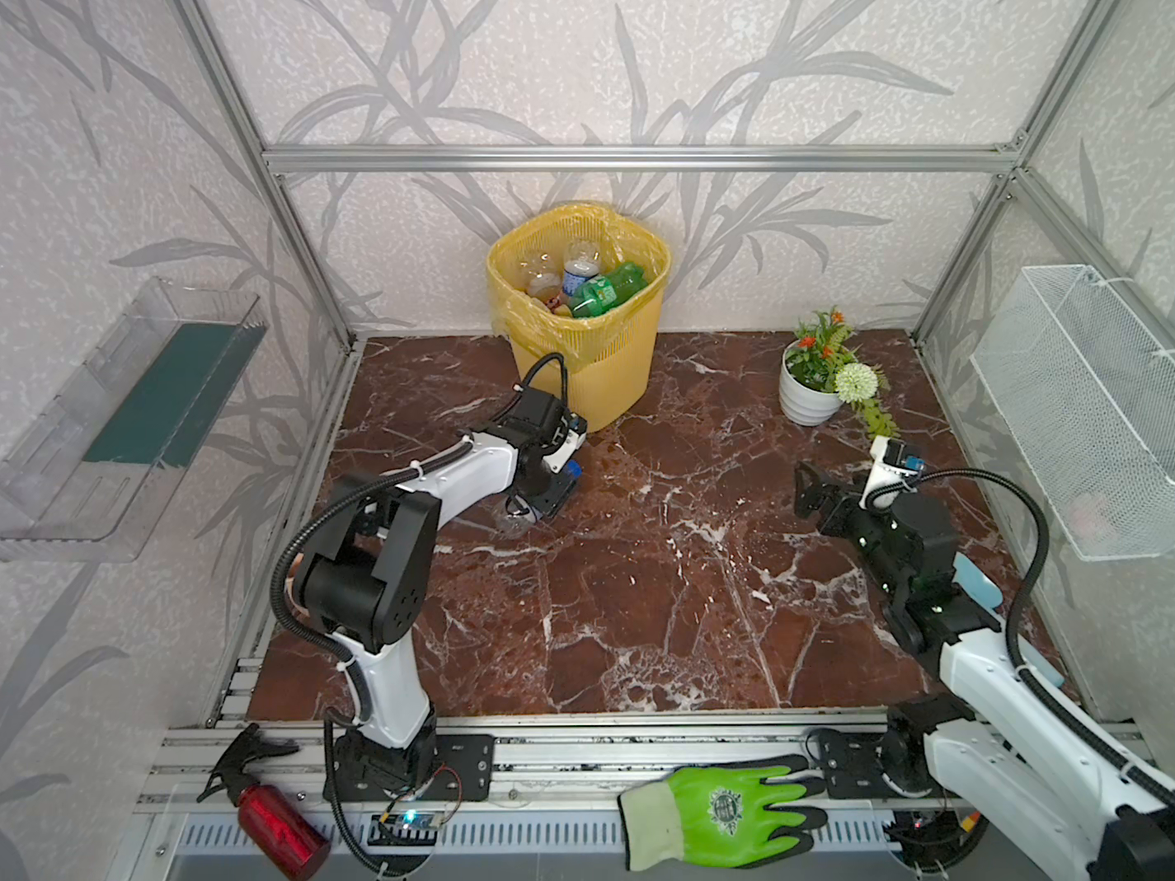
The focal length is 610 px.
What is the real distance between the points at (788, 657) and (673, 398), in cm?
47.5
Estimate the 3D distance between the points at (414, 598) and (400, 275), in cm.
78.6
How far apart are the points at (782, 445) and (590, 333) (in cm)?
42.8
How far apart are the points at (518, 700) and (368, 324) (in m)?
0.796
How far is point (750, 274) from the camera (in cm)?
117.0
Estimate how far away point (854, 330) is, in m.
1.241
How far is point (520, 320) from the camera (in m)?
0.866
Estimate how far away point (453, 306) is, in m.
1.220
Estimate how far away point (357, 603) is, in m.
0.492
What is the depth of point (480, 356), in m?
1.215
